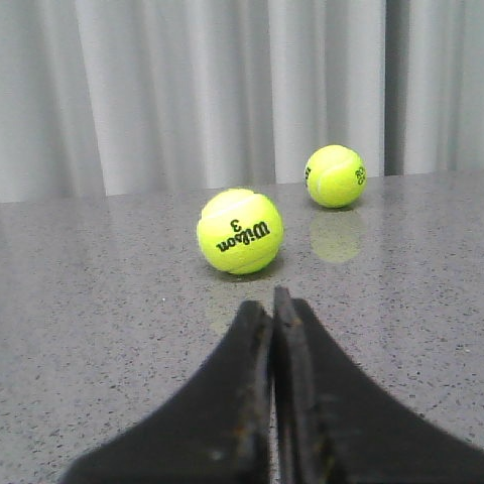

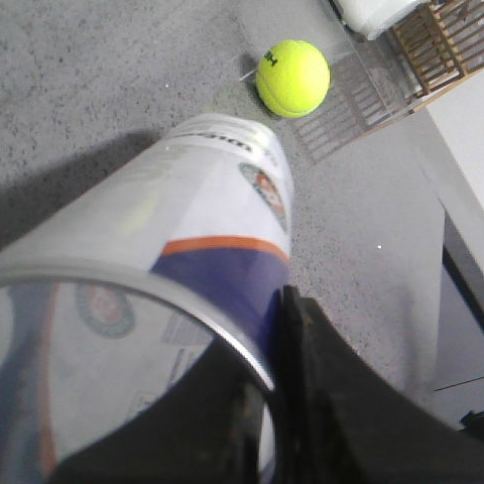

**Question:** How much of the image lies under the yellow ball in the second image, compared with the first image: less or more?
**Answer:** More

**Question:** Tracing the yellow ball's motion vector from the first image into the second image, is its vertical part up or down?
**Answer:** Up

